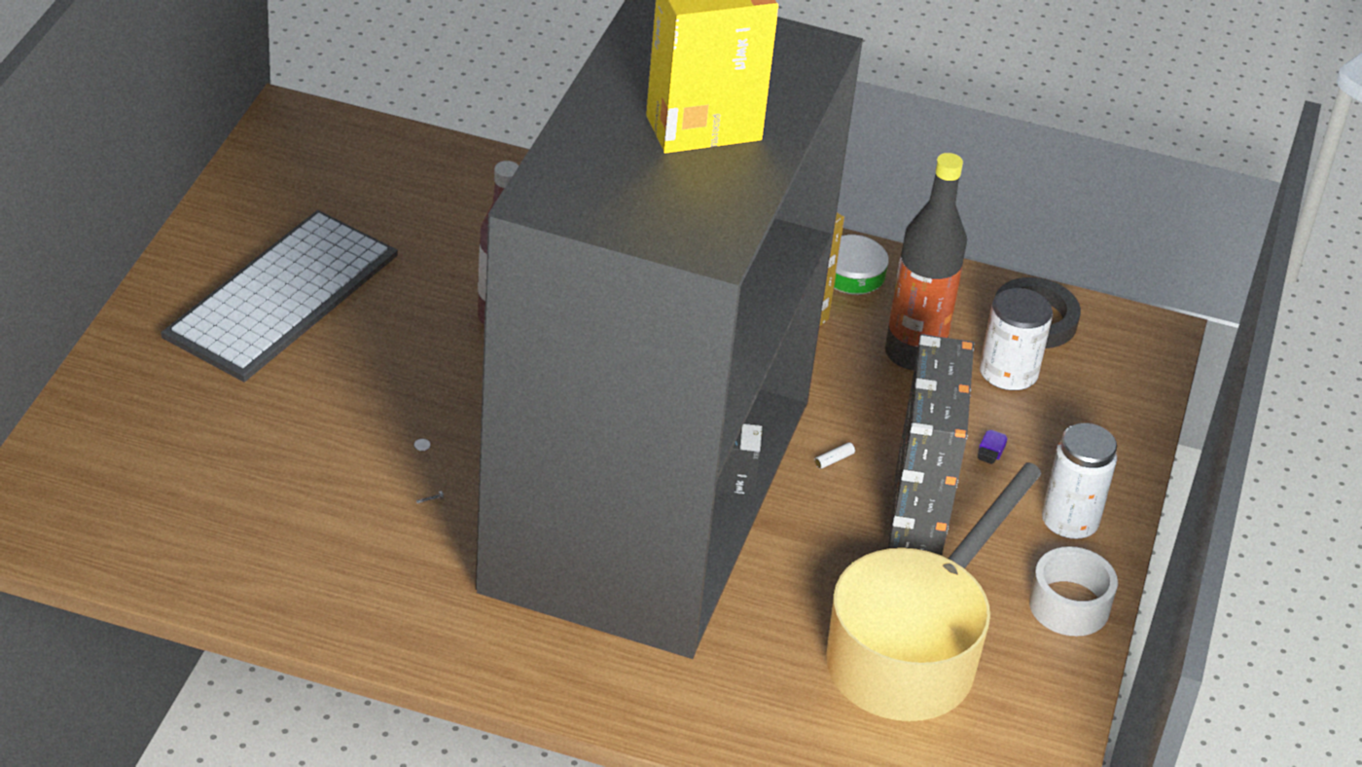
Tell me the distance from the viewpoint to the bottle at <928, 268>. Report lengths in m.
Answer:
Approx. 3.16 meters
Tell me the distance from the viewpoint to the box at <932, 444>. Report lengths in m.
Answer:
Approx. 2.89 meters
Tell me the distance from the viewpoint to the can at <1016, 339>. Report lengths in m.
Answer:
Approx. 3.20 meters
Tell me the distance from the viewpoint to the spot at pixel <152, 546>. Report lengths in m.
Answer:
Approx. 2.95 meters
